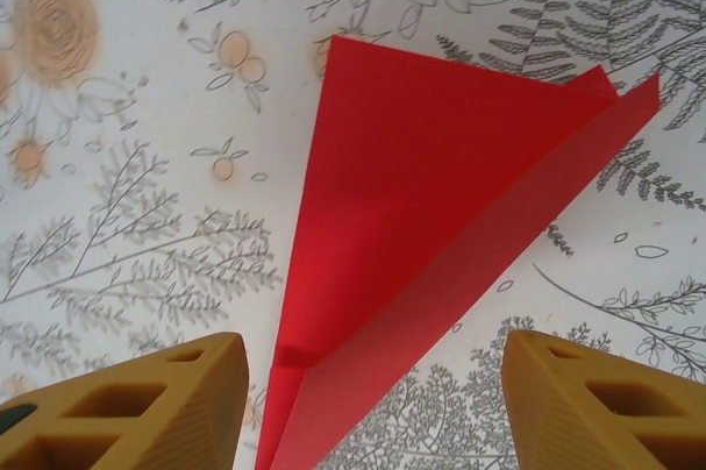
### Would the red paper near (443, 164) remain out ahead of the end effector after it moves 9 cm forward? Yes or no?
No

